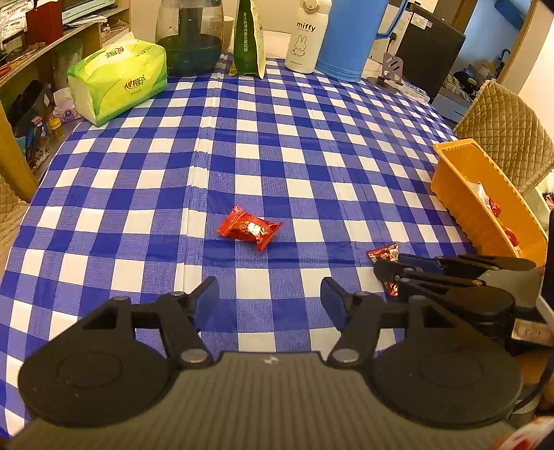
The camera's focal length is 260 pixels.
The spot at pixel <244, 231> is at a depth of 8.7 inches.
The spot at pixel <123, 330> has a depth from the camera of 2.6 inches.
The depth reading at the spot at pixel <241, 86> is 15.9 inches.
